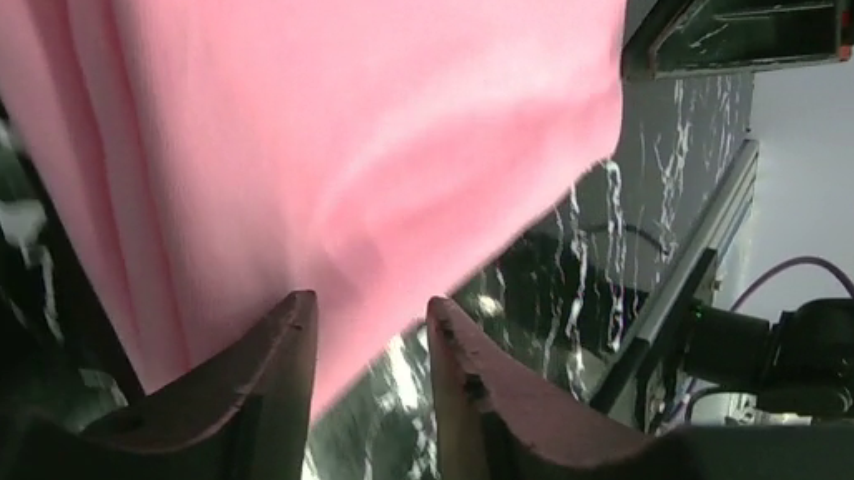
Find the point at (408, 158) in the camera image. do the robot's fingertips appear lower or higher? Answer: lower
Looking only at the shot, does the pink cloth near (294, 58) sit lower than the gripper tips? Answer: no
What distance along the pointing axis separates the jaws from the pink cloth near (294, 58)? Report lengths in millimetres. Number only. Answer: 41
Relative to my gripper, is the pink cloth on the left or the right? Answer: left
